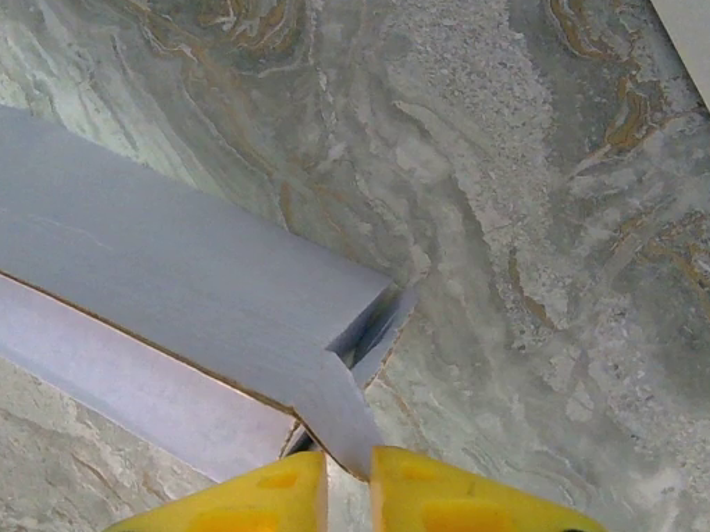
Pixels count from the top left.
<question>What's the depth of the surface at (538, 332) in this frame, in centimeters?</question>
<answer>23.3</answer>
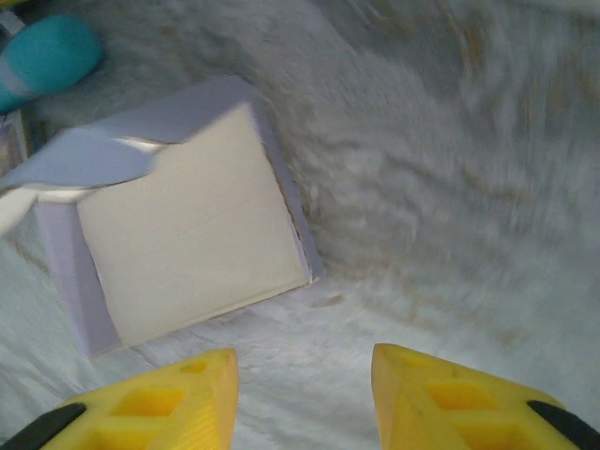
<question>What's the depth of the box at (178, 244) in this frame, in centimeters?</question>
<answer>27.9</answer>
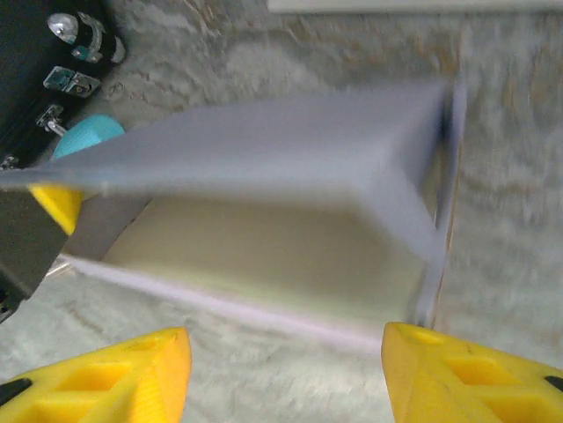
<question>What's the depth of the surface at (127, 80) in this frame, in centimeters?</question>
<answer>32.5</answer>
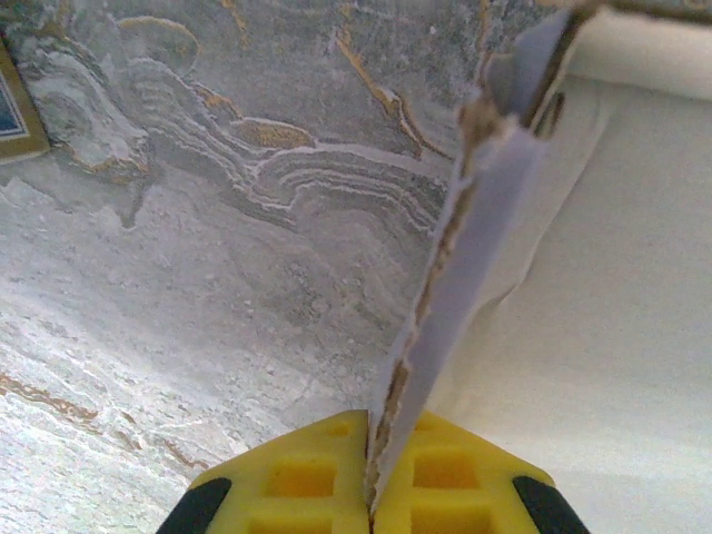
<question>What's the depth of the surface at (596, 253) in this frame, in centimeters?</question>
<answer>9.1</answer>
